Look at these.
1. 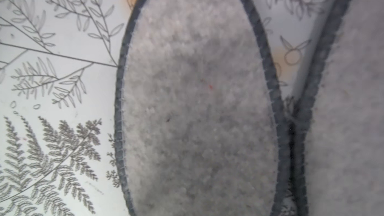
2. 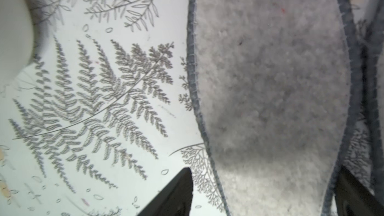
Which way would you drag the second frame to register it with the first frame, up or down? Down
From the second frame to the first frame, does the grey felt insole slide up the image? No
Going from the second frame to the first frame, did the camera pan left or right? Right
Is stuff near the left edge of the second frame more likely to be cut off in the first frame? Yes
